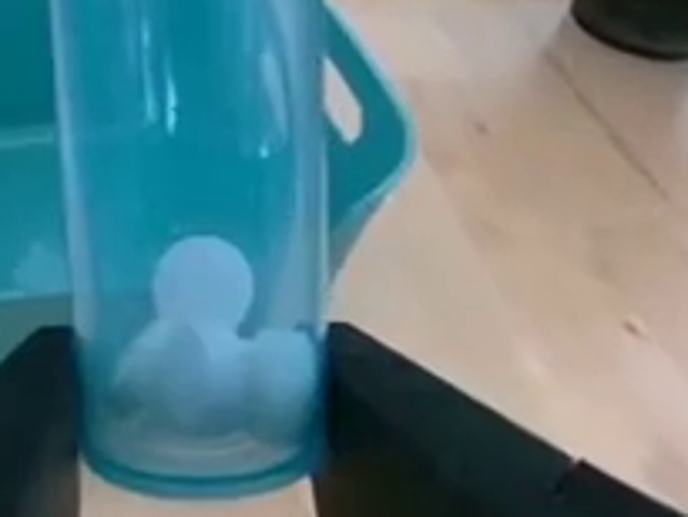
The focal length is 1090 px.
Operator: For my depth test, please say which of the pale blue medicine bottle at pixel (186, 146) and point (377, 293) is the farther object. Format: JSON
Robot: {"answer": "point (377, 293)"}
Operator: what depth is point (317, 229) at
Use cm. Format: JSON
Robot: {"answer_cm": 10.0}
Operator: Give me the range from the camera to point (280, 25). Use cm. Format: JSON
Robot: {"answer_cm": 9.1}
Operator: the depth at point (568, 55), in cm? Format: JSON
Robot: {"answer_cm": 54.1}
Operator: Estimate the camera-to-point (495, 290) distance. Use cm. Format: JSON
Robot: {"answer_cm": 40.4}
